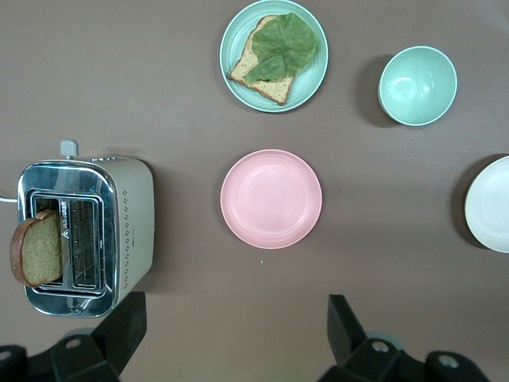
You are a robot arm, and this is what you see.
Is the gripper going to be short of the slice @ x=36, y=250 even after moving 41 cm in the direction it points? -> No
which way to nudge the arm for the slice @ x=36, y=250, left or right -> left
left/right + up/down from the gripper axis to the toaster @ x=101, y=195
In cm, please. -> left 22.1 / up 3.5
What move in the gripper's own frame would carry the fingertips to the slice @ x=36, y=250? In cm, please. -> left 31.0 / down 4.3 / forward 27.5
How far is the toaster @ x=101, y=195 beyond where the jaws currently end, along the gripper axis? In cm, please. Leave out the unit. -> 29.5
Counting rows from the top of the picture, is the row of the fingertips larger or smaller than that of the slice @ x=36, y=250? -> Larger
